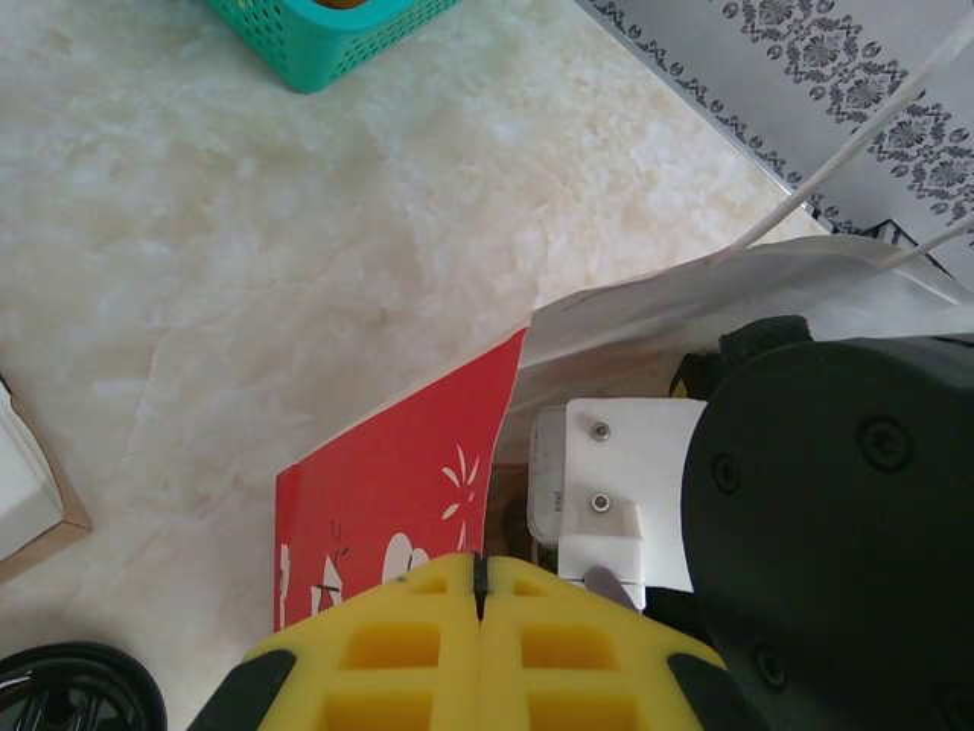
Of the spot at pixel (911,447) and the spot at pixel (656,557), the spot at pixel (656,557) is lower.
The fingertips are twenty-seven centimetres off the tabletop.
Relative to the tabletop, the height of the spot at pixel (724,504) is twenty-nine centimetres.
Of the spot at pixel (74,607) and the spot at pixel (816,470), the spot at pixel (74,607) is lower.
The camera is thirty-six centimetres above the tabletop.
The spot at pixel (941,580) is thirty-two centimetres above the tabletop.
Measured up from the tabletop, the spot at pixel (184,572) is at zero centimetres.
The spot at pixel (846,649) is thirty centimetres above the tabletop.
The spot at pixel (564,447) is twenty-one centimetres above the tabletop.
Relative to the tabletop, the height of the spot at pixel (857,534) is thirty-one centimetres.
